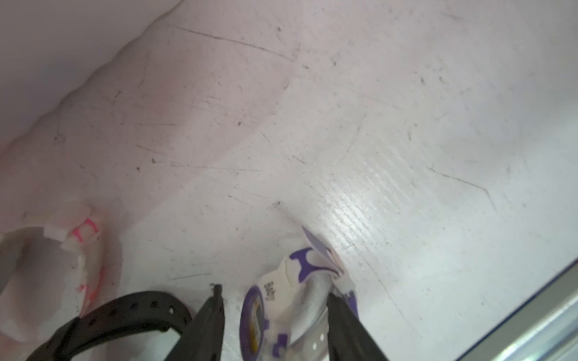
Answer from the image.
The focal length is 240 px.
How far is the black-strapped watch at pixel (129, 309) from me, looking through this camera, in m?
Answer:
0.093 m
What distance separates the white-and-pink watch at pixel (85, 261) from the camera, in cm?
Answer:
9.4 cm
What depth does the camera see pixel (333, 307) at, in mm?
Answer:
89 mm
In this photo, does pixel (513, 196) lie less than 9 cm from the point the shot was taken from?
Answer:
no
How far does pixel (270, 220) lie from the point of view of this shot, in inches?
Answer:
4.4 in
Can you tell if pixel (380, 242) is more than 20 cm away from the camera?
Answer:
no
